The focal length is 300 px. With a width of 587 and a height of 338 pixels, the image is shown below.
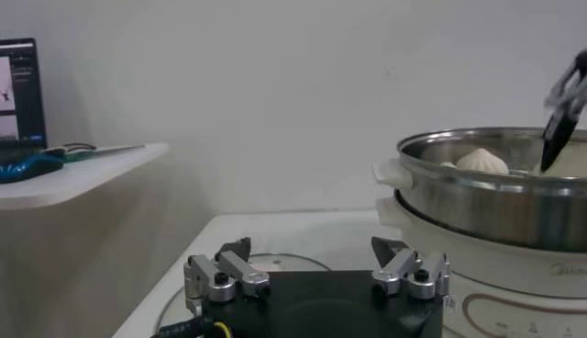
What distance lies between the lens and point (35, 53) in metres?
0.67

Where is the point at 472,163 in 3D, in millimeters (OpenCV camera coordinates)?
(270, -12, 459)

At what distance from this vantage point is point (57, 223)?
858 millimetres

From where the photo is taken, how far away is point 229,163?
76.6cm

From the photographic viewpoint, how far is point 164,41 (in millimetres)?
695

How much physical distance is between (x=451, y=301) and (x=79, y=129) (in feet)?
2.94

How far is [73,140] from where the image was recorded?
0.78 metres

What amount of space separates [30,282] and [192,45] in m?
0.90

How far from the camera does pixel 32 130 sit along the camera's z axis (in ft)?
2.13

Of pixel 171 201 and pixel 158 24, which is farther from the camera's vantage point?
pixel 171 201

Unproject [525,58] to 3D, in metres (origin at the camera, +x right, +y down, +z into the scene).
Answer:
(0.488, -0.242, 0.636)

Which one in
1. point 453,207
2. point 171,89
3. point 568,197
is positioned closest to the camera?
point 568,197

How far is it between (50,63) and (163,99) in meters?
0.29

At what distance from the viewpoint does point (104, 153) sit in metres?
0.61

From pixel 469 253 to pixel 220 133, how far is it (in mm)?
594

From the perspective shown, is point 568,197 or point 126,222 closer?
point 568,197

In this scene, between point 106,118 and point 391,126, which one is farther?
point 106,118

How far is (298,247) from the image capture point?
61.7 cm

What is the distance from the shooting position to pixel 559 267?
285 mm

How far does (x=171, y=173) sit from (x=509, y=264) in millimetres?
734

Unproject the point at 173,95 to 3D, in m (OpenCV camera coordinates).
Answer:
(-0.298, -0.184, 0.729)

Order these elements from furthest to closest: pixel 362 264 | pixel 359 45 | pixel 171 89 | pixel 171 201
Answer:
pixel 171 201
pixel 171 89
pixel 359 45
pixel 362 264

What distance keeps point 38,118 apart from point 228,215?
0.47 meters
